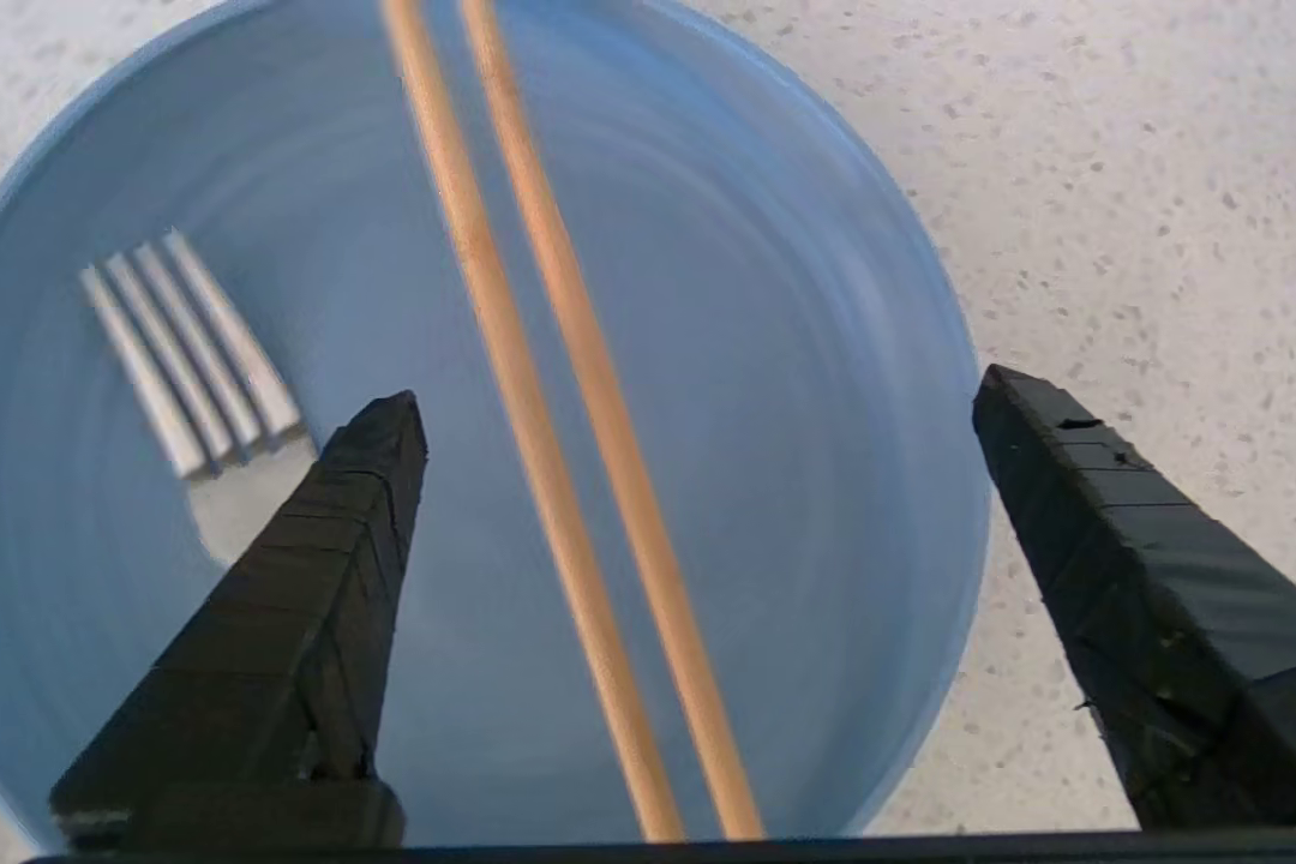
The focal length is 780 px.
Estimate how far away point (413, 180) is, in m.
0.17
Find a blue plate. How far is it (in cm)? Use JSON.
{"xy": [762, 271], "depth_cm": 17.4}
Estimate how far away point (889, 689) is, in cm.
16.0
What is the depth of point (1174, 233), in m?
0.19
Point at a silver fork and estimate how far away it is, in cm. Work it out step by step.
Location: (240, 451)
Opposite edges: (149, 420), (269, 363)
Span in the image = √((269 − 149)² + (420 − 363)²) = 133 px
Real span ≈ 2.6 cm
Depth = focal length × real span ÷ span in the image = 780 × 2.6 ÷ 133 = 15.2 cm
